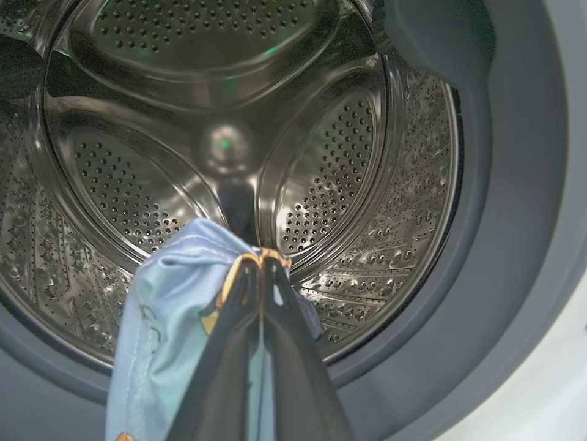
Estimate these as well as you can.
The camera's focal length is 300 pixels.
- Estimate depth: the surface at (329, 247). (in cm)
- Somewhere near 52.6 cm.
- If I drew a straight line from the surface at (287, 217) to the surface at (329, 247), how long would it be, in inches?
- Around 3.6 in.
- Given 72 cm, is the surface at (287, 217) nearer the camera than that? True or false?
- true
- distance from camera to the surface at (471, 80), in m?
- The surface at (471, 80) sits about 0.142 m away.
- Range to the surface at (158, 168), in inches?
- The camera is 17.1 in from the surface at (158, 168).
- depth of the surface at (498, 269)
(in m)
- Approximately 0.164 m.
